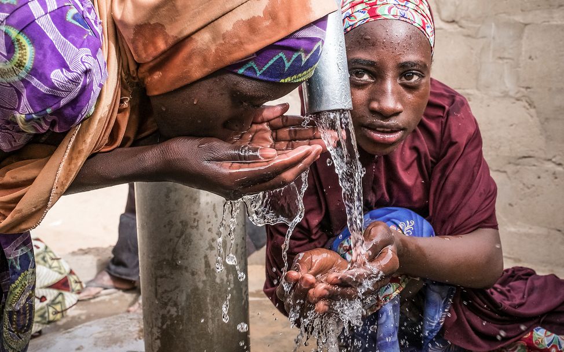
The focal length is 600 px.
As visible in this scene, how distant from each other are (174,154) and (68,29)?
40 cm

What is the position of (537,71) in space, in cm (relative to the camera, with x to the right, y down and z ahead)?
(136, -56, 321)

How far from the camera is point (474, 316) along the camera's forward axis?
86.7 inches

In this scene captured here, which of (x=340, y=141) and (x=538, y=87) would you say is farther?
(x=538, y=87)

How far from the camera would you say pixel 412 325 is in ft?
7.38

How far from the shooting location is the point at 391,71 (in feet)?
6.34

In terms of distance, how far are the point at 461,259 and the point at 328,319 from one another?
0.49 m

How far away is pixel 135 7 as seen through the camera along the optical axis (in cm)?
136

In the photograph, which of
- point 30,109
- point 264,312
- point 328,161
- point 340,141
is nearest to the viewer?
point 30,109

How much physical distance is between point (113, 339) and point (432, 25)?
1.95 meters

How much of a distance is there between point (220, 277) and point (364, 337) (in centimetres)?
58

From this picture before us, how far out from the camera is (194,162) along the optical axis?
147cm

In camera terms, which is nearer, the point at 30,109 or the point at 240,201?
the point at 30,109

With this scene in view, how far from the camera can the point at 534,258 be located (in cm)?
338

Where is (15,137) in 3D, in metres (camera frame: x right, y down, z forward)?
(-0.61, -0.09, 1.38)

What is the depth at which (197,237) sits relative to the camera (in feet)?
7.29

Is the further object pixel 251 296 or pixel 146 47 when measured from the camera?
pixel 251 296

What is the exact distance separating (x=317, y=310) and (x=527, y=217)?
209 cm

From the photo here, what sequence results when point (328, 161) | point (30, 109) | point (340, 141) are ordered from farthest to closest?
point (328, 161) → point (340, 141) → point (30, 109)

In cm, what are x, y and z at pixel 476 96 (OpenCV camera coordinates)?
(109, -45, 338)

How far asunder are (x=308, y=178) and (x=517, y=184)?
166 cm

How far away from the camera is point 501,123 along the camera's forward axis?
3336 millimetres

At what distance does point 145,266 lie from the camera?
2293 millimetres
